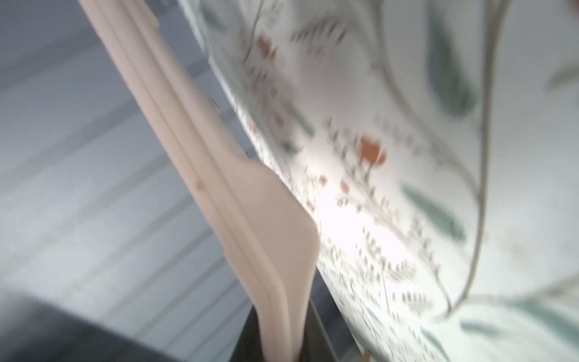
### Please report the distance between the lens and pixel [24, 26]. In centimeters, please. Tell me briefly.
Somewhere near 14.8 cm.

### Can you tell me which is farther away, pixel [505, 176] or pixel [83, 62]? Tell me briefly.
Pixel [83, 62].

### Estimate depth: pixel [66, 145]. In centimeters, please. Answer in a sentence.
I'd estimate 18.1 cm.

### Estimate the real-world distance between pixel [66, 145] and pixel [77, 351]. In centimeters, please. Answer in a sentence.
It's about 23.1 cm.

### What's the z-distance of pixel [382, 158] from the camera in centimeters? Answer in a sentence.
That's 10.2 cm.

